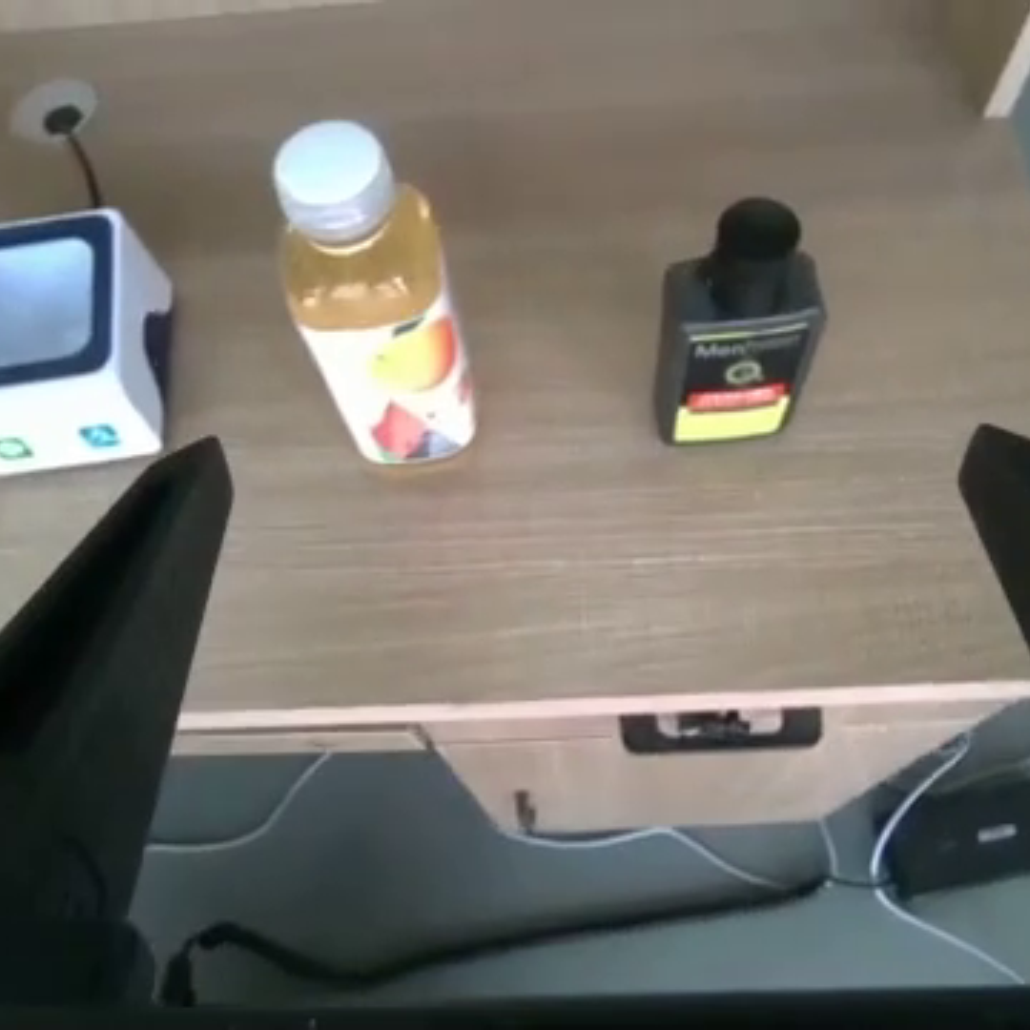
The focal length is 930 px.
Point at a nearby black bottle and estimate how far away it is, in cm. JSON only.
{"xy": [742, 339], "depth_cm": 36.7}
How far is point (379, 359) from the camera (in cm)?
36.7
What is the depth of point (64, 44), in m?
0.633
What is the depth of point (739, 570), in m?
0.424
